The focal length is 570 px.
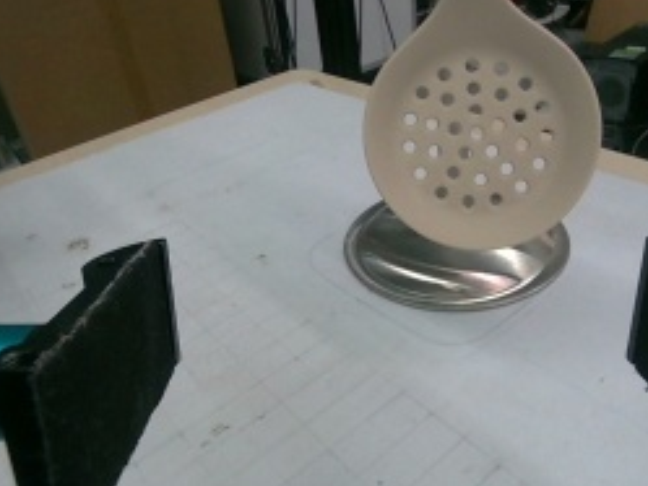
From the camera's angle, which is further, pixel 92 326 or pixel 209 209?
pixel 209 209

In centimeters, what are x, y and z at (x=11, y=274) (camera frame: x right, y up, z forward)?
(-23.0, -2.3, 42.2)

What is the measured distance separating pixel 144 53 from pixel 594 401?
1.893 metres

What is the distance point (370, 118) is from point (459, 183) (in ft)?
0.159

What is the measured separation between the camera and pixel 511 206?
0.245 meters

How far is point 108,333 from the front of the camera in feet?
0.256

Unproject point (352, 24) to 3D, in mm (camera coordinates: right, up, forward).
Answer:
(74, 560, 1448)

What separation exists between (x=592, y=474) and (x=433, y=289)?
0.133 m

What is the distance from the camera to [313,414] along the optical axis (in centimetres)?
27.2

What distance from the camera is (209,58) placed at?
198.7 cm

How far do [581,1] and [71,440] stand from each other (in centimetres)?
331.3

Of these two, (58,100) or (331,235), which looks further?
(58,100)

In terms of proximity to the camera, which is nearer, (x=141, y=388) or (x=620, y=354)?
(x=141, y=388)

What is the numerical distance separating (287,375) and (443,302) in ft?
0.320

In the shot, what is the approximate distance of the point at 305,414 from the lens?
27.3 centimetres

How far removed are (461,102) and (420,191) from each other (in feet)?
0.139

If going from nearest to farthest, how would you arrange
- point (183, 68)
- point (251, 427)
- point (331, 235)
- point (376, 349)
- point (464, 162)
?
1. point (464, 162)
2. point (251, 427)
3. point (376, 349)
4. point (331, 235)
5. point (183, 68)

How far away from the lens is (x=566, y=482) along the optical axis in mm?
225

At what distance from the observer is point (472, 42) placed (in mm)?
240

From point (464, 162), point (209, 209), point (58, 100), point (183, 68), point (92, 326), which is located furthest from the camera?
point (183, 68)

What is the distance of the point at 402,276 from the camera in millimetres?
345

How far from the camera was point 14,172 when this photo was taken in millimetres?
633

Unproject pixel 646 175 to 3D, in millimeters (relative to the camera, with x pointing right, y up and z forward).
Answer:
(246, 52, 422)
